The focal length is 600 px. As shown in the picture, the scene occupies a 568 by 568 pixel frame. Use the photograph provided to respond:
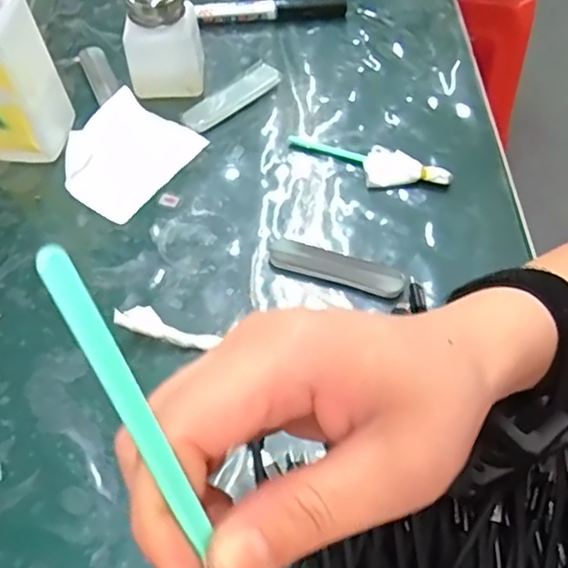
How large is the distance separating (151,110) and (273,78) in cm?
9.8

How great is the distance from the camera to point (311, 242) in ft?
1.25

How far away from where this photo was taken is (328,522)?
0.14 m

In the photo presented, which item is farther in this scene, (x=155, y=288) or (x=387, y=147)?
(x=387, y=147)

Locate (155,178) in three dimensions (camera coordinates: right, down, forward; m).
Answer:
(-0.089, -0.074, 0.422)

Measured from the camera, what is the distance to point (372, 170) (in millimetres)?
415

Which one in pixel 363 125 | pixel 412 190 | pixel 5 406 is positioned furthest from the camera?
pixel 363 125

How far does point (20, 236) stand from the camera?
1.297 ft

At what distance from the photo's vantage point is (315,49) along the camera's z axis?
504 mm

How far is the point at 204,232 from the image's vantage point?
1.291ft

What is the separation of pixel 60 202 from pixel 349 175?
19.7cm

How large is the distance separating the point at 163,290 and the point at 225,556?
0.804ft

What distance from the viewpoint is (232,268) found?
377 mm

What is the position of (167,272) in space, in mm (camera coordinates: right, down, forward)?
(-71, -7, 375)

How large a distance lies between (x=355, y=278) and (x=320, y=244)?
0.04 m

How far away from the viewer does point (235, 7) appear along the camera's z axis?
1.706 feet

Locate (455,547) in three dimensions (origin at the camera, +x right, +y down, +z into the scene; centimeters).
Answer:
(7.5, 11.6, 25.7)

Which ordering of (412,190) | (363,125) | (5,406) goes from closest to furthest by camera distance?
1. (5,406)
2. (412,190)
3. (363,125)

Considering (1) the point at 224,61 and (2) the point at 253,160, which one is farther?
(1) the point at 224,61

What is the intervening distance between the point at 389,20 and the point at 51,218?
0.34 metres

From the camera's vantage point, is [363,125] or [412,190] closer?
[412,190]

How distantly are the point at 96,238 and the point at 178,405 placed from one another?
0.28 metres

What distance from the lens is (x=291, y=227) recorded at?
1.274ft
